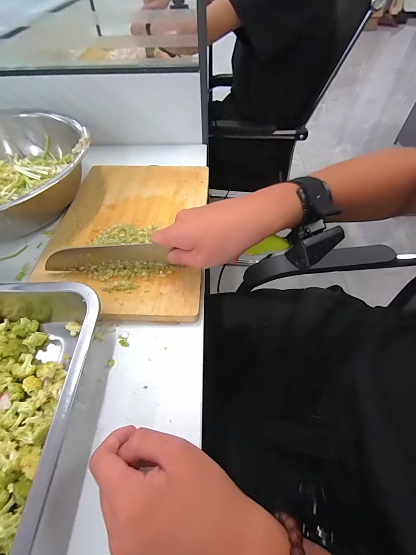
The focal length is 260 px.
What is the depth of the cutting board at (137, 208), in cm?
39.9
